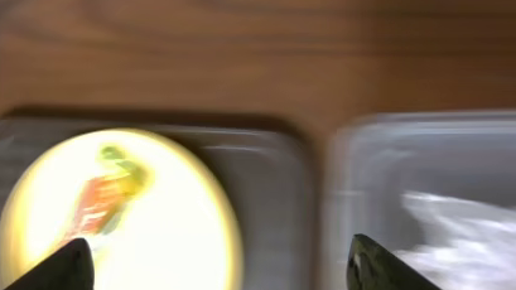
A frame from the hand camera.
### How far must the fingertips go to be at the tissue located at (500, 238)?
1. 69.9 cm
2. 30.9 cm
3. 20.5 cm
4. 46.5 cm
3

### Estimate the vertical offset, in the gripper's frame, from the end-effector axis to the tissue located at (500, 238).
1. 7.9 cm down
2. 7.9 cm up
1

